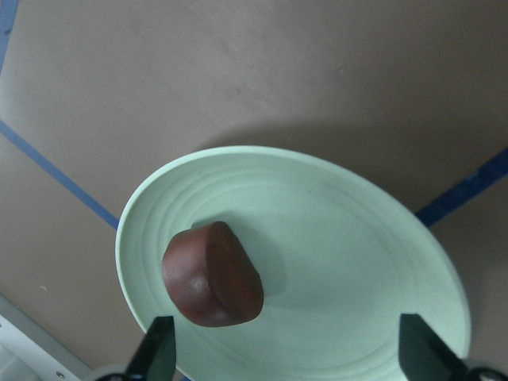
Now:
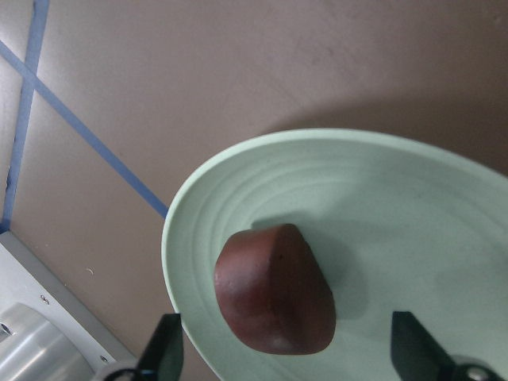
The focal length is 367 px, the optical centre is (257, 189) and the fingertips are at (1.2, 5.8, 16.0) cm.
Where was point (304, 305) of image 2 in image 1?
[236, 282]
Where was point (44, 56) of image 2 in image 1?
[1, 95]
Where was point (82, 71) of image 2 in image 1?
[37, 107]
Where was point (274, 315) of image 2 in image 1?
[213, 294]
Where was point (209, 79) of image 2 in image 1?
[149, 112]
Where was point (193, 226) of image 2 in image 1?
[142, 232]
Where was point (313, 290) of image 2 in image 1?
[242, 270]
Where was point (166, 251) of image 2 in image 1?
[119, 255]
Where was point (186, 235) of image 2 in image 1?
[136, 240]
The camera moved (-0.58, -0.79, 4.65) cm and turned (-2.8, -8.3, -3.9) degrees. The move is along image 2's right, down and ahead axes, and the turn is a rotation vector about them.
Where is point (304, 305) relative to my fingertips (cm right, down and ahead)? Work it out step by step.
In image 1: (236, 282)
Lens distortion: small
Without the rotation = (236, 282) rotated by (2.8, 8.3, 3.9) degrees = (284, 263)
Parallax in y = 263 - 305 = -42 px
Pixels from centre = 263 - 189 = 74 px
Depth = (focal length * move down - pixels from centre * move ahead) / parallax = (367 * (-0.79) - 74 * 4.65) / (-42) = (-289.93 - 344.1) / (-42) = -634.03 / (-42) = 15.1 cm
Right of the camera = (x - centre x) * depth / focal length = (304 - 257) * 15.1 / 367 = 1.9 cm
Down from the camera = (y - centre y) * depth / focal length = (305 - 189) * 15.1 / 367 = 4.8 cm
From the fingertips = (right, down, depth) - fingertips = (1.9, 4.8, 15.1) - (1.2, 5.8, 16.0) = (0.7, -1.0, -0.9) cm
Is that point where the fingertips would close? maybe
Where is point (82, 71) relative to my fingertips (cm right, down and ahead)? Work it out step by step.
In image 1: (37, 107)
Lens distortion: small
Without the rotation = (37, 107) rotated by (2.8, 8.3, 3.9) degrees = (108, 82)
Parallax in x = 108 - 82 = 26 px
Pixels from centre = 108 - 257 = -149 px
Depth = (focal length * move right - pixels from centre * move ahead) / parallax = (367 * (-0.58) - (-149) * 4.65) / 26 = (-212.86 - (-692.85)) / 26 = 479.99 / 26 = 18.5 cm
Right of the camera = (x - centre x) * depth / focal length = (82 - 257) * 18.5 / 367 = -8.8 cm
Down from the camera = (y - centre y) * depth / focal length = (71 - 189) * 18.5 / 367 = -5.9 cm
From the fingertips = (right, down, depth) - fingertips = (-8.8, -5.9, 18.5) - (1.2, 5.8, 16.0) = (-10.0, -11.7, 2.5) cm
Is that point where the fingertips would close? no
